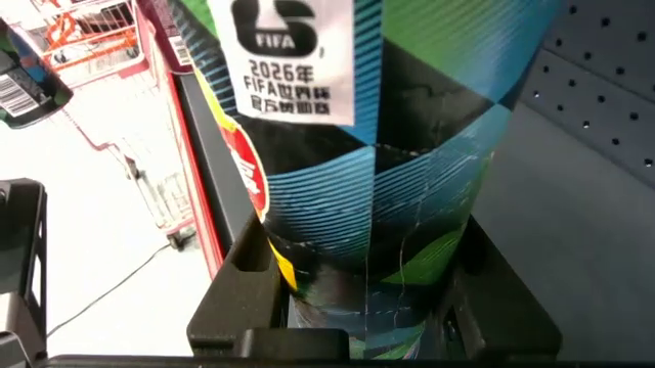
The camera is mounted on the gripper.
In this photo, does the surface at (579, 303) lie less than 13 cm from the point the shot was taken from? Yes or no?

No

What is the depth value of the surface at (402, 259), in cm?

7.2

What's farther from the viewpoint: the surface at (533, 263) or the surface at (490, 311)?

surface at (533, 263)

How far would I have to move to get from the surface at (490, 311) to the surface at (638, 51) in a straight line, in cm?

25.6

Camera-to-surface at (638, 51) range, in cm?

22.5

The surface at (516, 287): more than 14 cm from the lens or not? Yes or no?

No

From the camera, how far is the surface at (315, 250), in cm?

6.9

